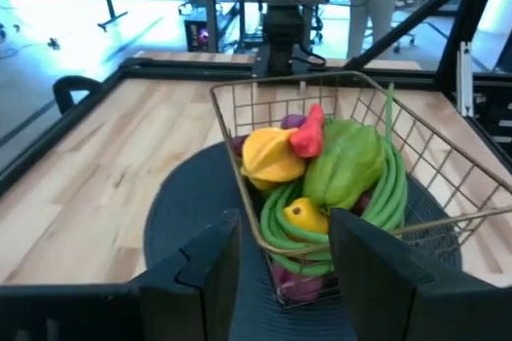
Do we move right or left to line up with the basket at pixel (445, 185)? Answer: Right
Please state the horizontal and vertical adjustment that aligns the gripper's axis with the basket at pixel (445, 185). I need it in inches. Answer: 10.4 in to the right, then 4.9 in down
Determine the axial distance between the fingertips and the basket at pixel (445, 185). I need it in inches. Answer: Approximately 12.7 in
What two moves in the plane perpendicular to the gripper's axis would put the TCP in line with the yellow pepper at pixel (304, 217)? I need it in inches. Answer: 1.4 in to the right, then 3.5 in down
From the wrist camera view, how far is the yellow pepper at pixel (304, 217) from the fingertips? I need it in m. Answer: Approximately 0.191 m
